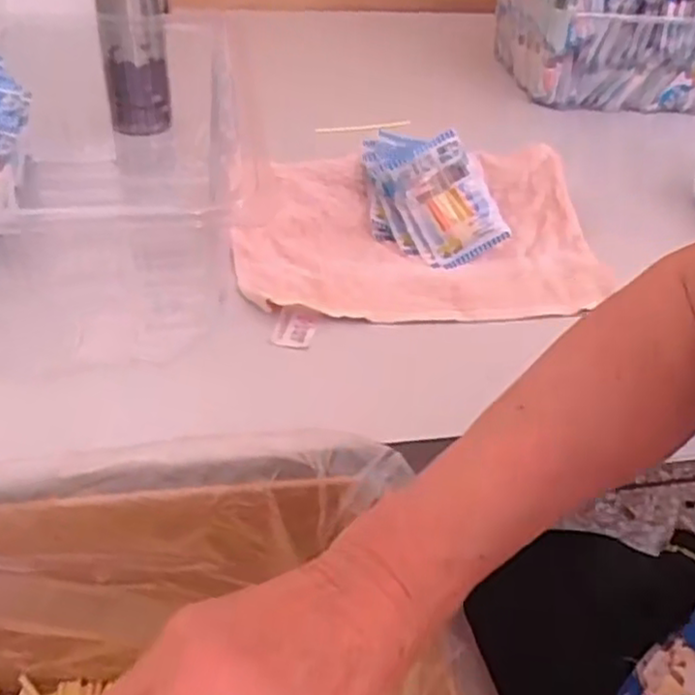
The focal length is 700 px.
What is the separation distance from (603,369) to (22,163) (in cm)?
62.2

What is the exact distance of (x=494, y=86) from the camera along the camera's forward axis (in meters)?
1.138

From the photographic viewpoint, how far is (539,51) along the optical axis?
90.4 cm

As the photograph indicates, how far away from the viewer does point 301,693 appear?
0.233 metres

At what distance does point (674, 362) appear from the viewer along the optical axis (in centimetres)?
30.9

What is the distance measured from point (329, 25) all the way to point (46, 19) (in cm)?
50.0

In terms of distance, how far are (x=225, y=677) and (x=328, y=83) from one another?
1.304m

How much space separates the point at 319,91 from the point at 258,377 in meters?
1.039

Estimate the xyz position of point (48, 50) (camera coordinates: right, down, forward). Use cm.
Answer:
(-52.6, -52.3, 122.0)

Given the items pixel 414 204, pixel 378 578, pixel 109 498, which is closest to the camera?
pixel 378 578

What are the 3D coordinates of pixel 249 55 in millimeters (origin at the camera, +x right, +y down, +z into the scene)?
(-196, -582, 1374)

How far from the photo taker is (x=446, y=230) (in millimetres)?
588

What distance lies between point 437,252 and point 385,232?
0.052 meters

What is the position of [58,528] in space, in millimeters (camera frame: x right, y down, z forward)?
(-147, 92, 365)

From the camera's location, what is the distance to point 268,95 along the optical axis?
55.34 inches

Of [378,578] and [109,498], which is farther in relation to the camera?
[109,498]

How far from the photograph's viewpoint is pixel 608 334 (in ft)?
1.036

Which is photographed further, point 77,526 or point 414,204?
point 414,204

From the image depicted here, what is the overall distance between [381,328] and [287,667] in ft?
1.027

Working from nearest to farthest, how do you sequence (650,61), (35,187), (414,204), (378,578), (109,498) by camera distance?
(378,578) → (109,498) → (414,204) → (35,187) → (650,61)

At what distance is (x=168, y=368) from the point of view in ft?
1.620

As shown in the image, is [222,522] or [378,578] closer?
[378,578]

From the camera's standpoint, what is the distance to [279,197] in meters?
0.604
